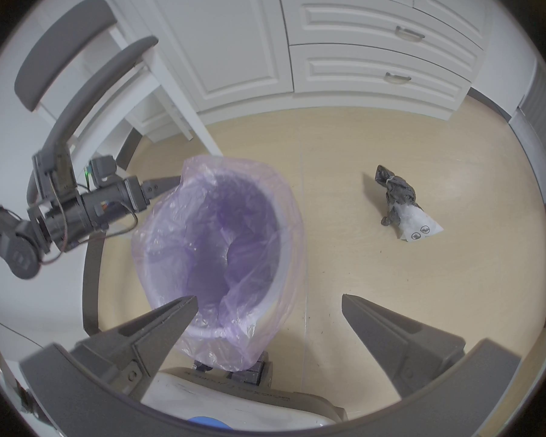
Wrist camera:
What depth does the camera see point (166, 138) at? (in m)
Depth: 0.694 metres.
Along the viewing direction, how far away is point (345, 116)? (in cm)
I'd estimate 52.5 centimetres.
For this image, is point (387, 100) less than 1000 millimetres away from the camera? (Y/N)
Y
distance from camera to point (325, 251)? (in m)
Close to 0.389 metres.
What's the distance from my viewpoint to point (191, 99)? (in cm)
It's about 49.8 centimetres away.
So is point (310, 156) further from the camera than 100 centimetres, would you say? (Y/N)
N
